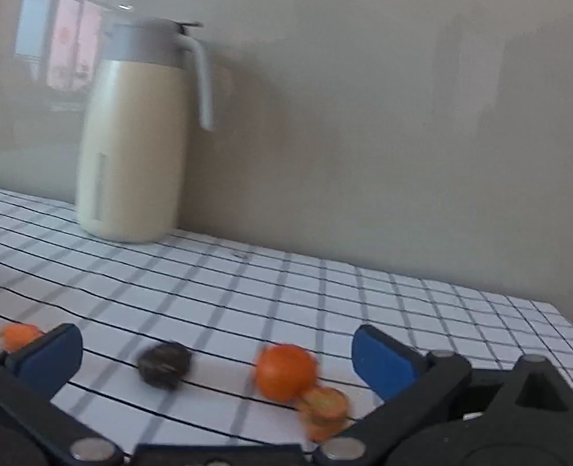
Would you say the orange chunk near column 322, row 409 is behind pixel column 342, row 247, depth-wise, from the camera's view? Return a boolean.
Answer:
false
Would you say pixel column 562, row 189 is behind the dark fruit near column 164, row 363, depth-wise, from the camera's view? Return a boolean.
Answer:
true
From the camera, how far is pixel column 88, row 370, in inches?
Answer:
around 10.0 inches
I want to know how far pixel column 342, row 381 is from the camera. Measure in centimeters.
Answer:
around 31.0 centimeters
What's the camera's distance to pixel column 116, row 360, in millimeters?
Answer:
around 274 millimeters
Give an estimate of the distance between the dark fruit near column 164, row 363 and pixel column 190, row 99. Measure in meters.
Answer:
around 0.371 meters
